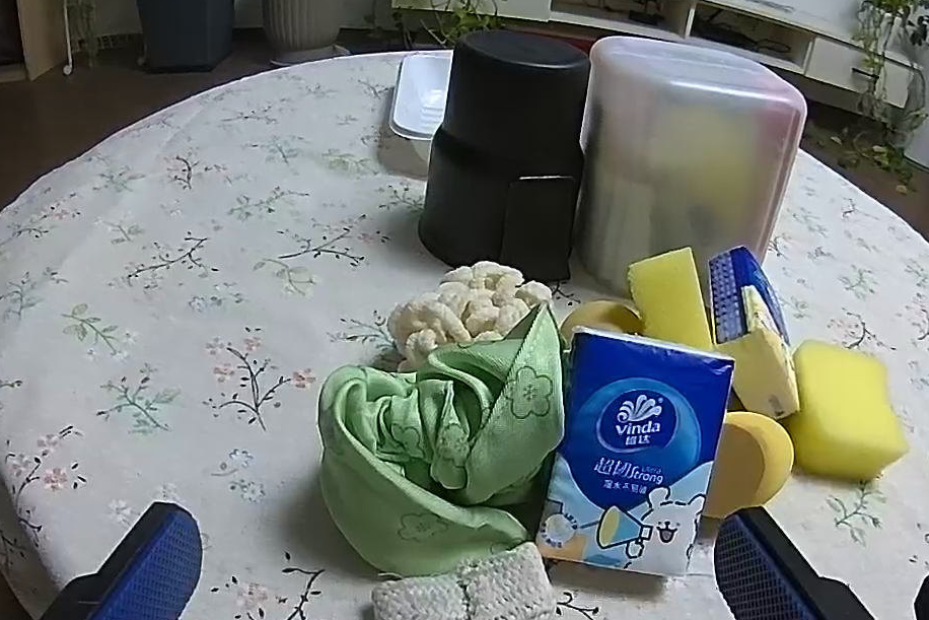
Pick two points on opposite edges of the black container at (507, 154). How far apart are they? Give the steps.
Physical size ≈ 7.6 cm
Edges: (433, 141), (582, 164)
Size in pixels = √((582 − 433)² + (164 − 141)²) = 151 px
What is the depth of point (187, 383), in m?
0.248
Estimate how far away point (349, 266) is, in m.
0.320
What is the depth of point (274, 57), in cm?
187.3
